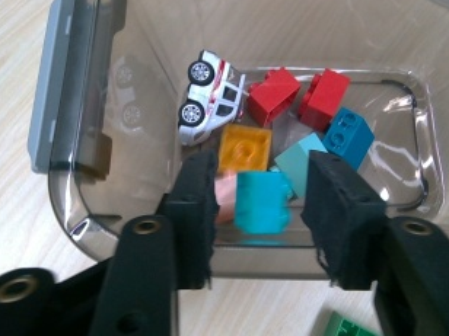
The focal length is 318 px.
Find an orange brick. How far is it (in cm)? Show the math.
Location: (243, 149)
Edge pixels: (219, 148), (270, 152)
Apparent size = sqrt((270 - 219)**2 + (152 - 148)**2) = 51 px
Actual size ~ 3.3 cm
Distance from the camera = focal length * actual size / apparent size = 318 * 3.3 / 51 = 20.6 cm
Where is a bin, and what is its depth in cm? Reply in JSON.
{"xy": [107, 133], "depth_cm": 13.4}
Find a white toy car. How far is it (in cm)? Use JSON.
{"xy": [209, 96], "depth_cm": 20.7}
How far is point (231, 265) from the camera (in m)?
0.10
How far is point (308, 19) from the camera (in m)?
0.27
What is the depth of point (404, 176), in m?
0.23
